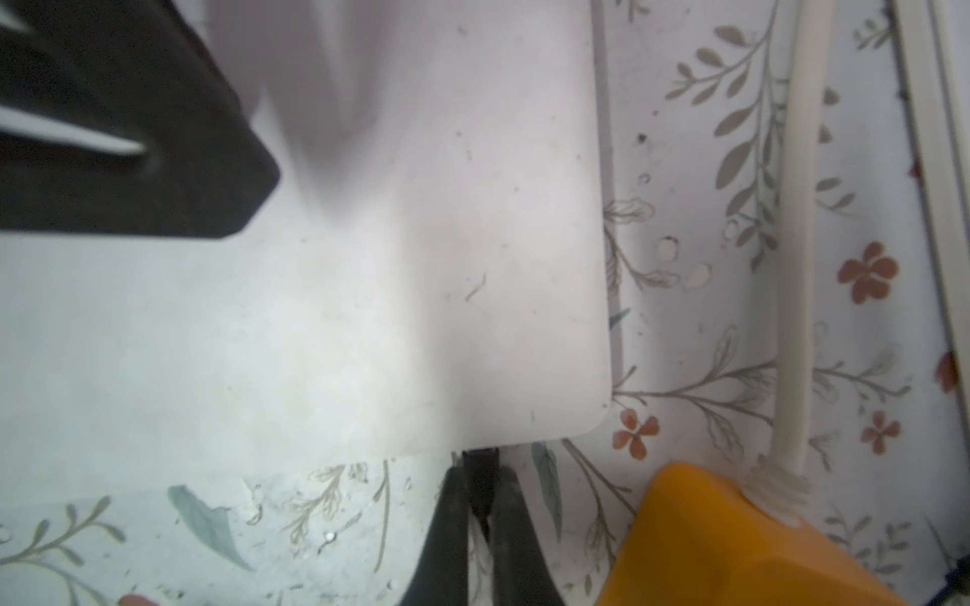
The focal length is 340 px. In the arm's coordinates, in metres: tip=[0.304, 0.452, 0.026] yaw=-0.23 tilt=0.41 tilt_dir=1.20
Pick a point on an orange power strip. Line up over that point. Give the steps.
Orange power strip: pixel (708, 541)
Where the gripper would land: (481, 483)
Offset right in the picture ~ 0.053 m
Offset up in the picture ~ -0.002 m
Picture right, in the arm's axes = (cos(yaw), sin(yaw)) = (cos(-0.23), sin(-0.23)) = (0.974, -0.228)
Picture up, in the arm's axes = (-sin(yaw), cos(yaw)) = (0.228, 0.974)
Move = offset right * picture right + offset up * picture up = 0.053 * (0.974, -0.228) + (-0.002) * (0.228, 0.974) = (0.051, -0.014) m
Goal = tip + move = (0.304, 0.452) + (0.051, -0.014) = (0.355, 0.438) m
Length of the move = sqrt(0.051**2 + (-0.014)**2) = 0.053 m
Lined up before moving (within 0.02 m)? 0.053 >= 0.02, so no
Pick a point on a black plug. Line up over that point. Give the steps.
Black plug: pixel (481, 455)
Where the gripper would land: (481, 483)
Offset right in the picture ~ 0.000 m
Offset up in the picture ~ 0.009 m
Picture right, in the arm's axes = (cos(yaw), sin(yaw)) = (cos(-0.23), sin(-0.23)) = (0.974, -0.228)
Picture up, in the arm's axes = (-sin(yaw), cos(yaw)) = (0.228, 0.974)
Move = offset right * picture right + offset up * picture up = 0.000 * (0.974, -0.228) + 0.009 * (0.228, 0.974) = (0.002, 0.009) m
Goal = tip + move = (0.304, 0.452) + (0.002, 0.009) = (0.306, 0.461) m
Length of the move = sqrt(0.002**2 + 0.009**2) = 0.009 m
Lined up before moving (within 0.02 m)? 0.009 < 0.02, so yes
